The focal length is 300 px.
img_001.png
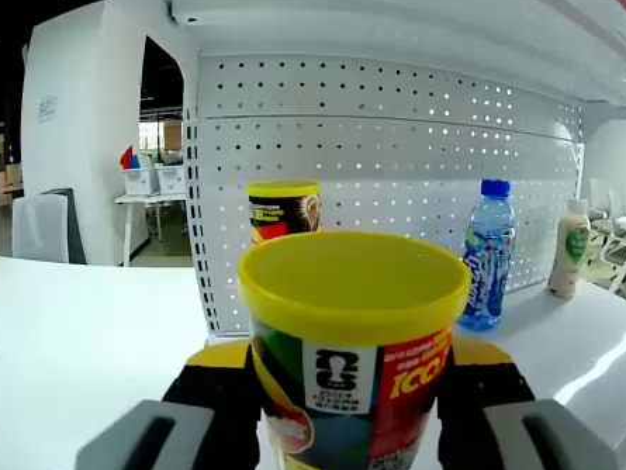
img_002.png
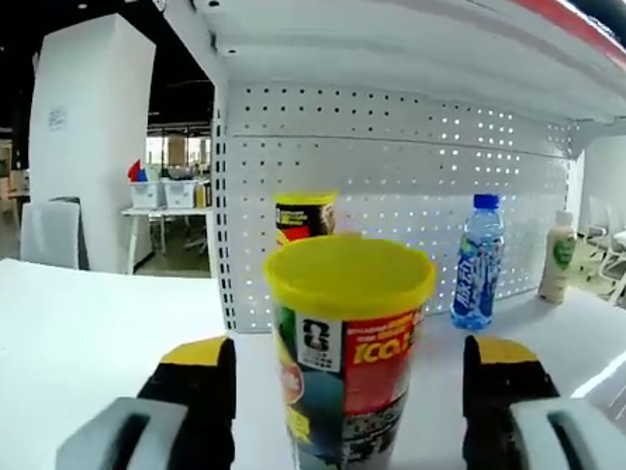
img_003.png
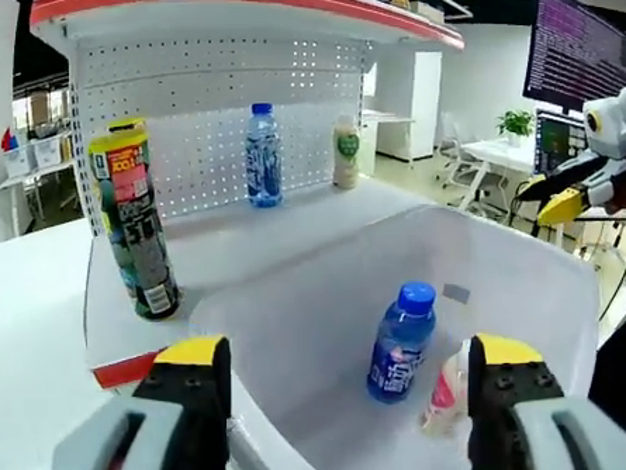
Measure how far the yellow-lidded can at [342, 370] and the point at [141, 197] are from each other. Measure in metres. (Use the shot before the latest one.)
2.631 metres
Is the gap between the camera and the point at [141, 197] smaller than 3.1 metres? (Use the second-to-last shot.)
yep
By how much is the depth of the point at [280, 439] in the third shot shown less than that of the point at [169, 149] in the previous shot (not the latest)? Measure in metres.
4.643 metres
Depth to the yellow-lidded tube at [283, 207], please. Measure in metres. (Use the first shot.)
0.246 metres
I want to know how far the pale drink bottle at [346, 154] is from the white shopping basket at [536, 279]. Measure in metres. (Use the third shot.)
0.479 metres
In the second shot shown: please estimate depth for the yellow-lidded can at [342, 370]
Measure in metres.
0.099 metres
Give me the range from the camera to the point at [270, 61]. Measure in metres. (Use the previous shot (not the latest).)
0.284 metres
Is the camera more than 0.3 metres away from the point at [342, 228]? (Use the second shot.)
yep
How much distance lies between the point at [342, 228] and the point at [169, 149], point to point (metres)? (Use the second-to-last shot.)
5.327 metres
